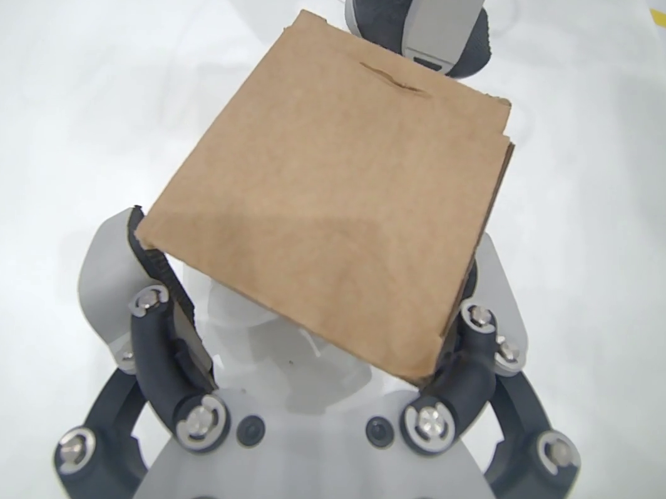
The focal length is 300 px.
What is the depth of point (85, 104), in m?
0.167
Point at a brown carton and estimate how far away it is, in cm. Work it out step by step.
Location: (338, 193)
Opposite edges: (216, 119), (474, 251)
Size in pixels = sqrt((474 - 216)^2 + (251 - 119)^2) = 290 px
Real size: about 8.7 cm
Depth = focal length * real size / size in pixels = 300 * 8.7 / 290 = 9.0 cm
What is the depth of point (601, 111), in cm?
21.0
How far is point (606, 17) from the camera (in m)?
0.243
